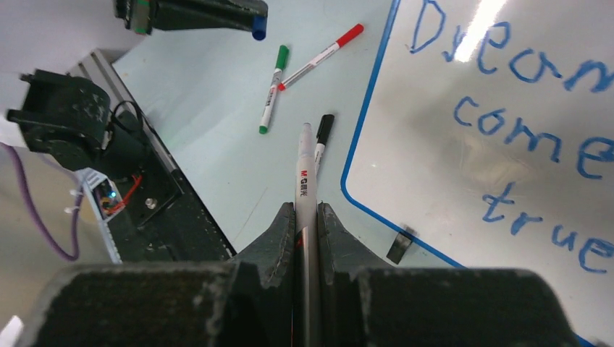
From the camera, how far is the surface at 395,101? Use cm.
I'd estimate 25.1 cm.
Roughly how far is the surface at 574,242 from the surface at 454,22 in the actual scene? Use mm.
I'd say 168 mm.
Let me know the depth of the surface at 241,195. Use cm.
Estimated at 37.9 cm.
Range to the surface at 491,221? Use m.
Somewhere near 0.236 m.
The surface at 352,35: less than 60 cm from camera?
Yes.
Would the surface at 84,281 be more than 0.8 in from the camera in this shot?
Yes.
